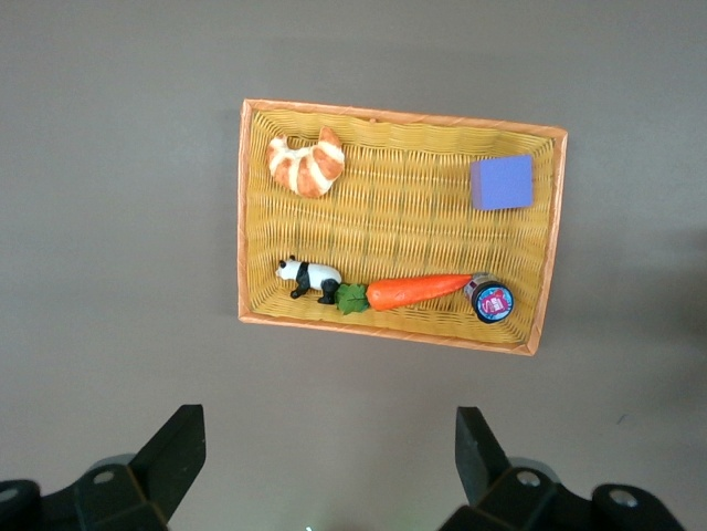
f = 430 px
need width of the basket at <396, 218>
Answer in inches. 11 inches
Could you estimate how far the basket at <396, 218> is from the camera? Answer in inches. 23 inches
